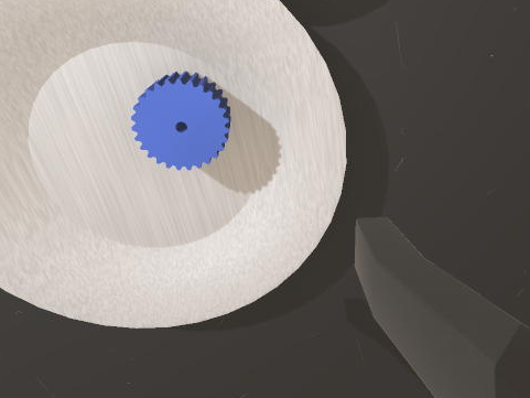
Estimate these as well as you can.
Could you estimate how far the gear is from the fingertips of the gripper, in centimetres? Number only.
8.2
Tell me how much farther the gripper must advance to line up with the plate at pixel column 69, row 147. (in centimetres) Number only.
9.6
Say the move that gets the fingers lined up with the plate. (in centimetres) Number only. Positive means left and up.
+8.1, +0.8
